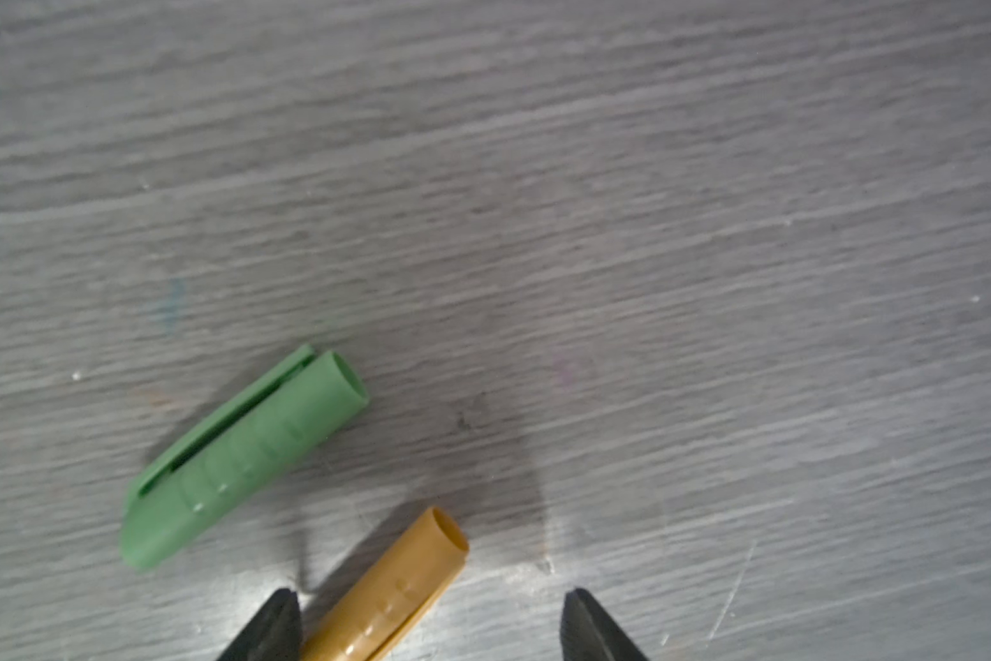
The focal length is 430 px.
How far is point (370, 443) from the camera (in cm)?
9.8
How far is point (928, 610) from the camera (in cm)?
11.9
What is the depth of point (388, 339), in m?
0.094
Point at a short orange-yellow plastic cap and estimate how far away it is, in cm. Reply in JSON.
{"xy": [385, 613], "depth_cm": 9.3}
